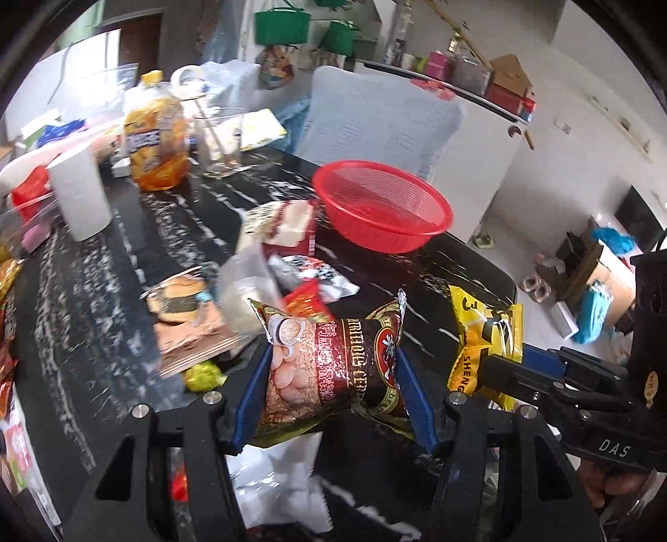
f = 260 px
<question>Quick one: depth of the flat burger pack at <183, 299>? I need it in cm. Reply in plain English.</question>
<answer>The range from the camera to the flat burger pack at <183, 299> is 19 cm.</answer>
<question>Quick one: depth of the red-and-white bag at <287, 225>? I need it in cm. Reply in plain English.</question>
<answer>The range from the camera to the red-and-white bag at <287, 225> is 25 cm.</answer>
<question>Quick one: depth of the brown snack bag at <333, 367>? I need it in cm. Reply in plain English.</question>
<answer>The range from the camera to the brown snack bag at <333, 367> is 9 cm.</answer>
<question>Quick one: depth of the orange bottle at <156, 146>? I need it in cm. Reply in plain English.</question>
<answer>The range from the camera to the orange bottle at <156, 146> is 27 cm.</answer>
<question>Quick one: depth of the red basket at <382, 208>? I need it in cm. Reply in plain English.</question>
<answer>The range from the camera to the red basket at <382, 208> is 37 cm.</answer>
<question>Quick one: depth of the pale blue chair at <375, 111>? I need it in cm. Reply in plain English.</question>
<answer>The range from the camera to the pale blue chair at <375, 111> is 57 cm.</answer>
